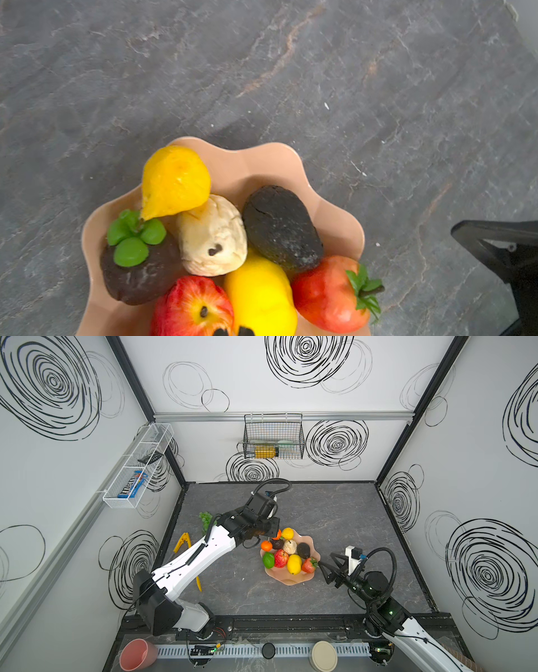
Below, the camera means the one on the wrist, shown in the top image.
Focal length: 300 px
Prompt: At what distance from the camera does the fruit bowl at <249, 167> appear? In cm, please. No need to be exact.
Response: 29 centimetres

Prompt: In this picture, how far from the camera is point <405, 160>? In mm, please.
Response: 394 millimetres

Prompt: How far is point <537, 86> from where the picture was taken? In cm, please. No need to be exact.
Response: 48 centimetres

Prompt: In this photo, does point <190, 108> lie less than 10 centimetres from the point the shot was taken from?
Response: no

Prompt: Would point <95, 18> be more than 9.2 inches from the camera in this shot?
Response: yes

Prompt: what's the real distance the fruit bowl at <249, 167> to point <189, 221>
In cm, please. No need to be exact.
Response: 8 centimetres

